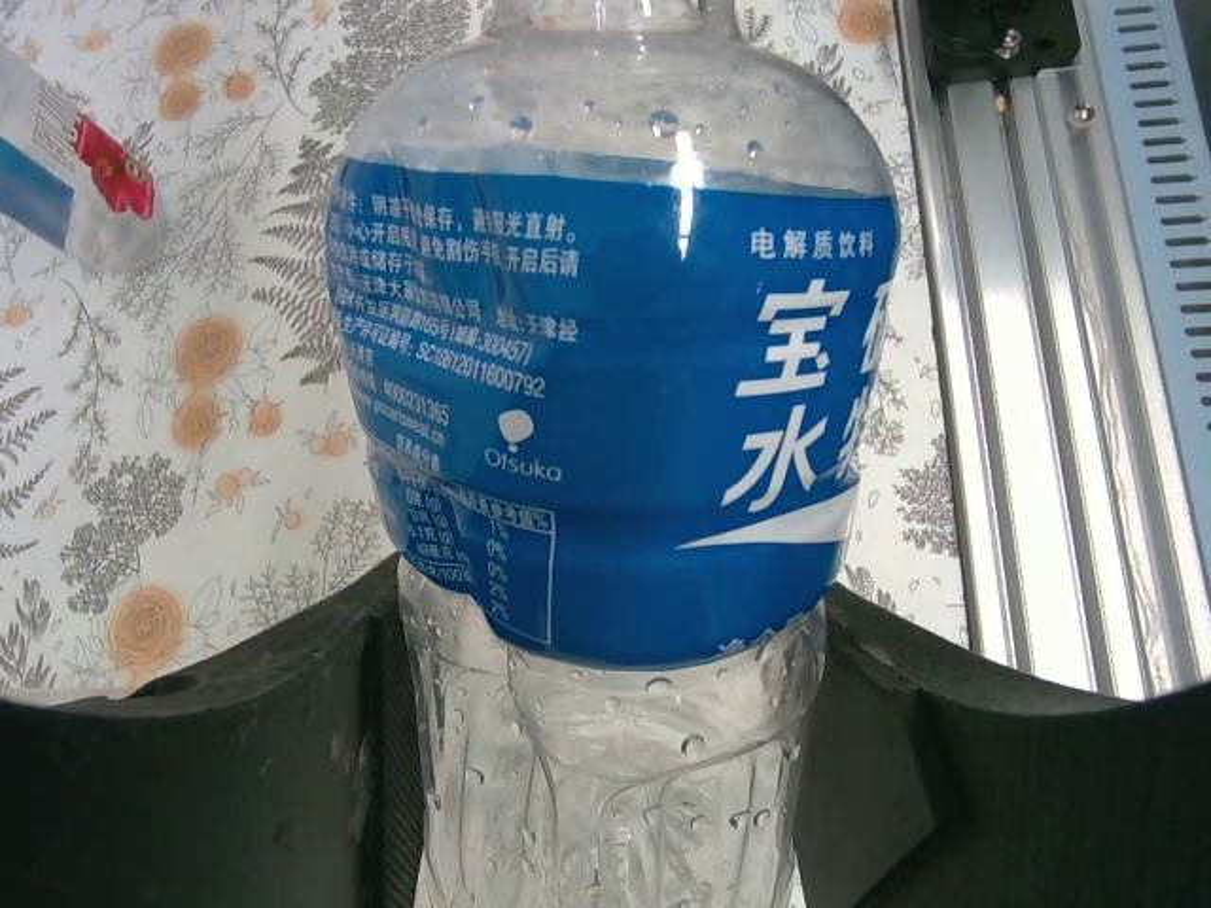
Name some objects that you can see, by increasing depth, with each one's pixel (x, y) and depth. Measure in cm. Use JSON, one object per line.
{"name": "metal rail", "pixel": [1066, 212], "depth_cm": 34.8}
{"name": "light blue plastic strip", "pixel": [1160, 140], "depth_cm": 35.2}

